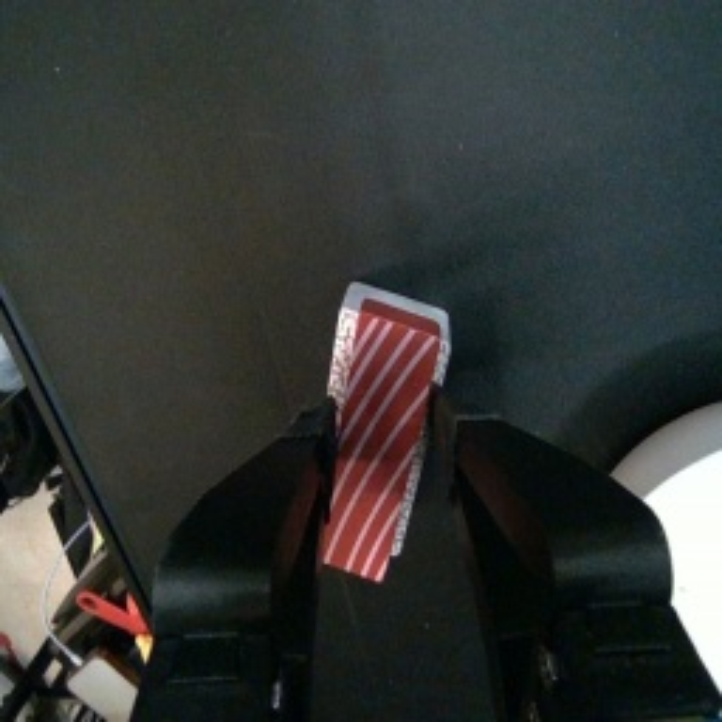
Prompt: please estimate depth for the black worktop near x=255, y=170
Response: Looks like 14.7 cm.

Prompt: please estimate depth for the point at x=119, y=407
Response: Looks like 18.3 cm.

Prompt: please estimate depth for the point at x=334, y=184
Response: Looks like 14.5 cm.

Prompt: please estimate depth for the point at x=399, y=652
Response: Looks like 20.0 cm.

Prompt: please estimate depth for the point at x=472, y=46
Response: Looks like 12.8 cm.

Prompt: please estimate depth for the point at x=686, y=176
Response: Looks like 13.1 cm.

